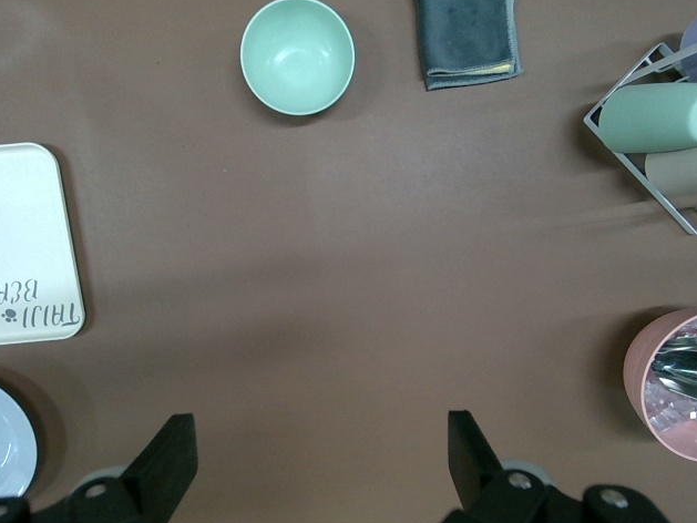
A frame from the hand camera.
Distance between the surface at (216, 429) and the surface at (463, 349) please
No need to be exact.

approx 374 millimetres

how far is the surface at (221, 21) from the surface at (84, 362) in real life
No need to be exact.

It's about 504 millimetres.

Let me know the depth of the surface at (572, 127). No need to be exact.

It's about 565 millimetres away.

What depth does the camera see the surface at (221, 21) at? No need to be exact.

It's roughly 551 millimetres from the lens.

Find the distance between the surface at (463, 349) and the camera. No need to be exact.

Its depth is about 604 millimetres.

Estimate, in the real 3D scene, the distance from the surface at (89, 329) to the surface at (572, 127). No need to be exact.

Around 718 millimetres, point to point.

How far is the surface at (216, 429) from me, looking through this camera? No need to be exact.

That's 620 millimetres.

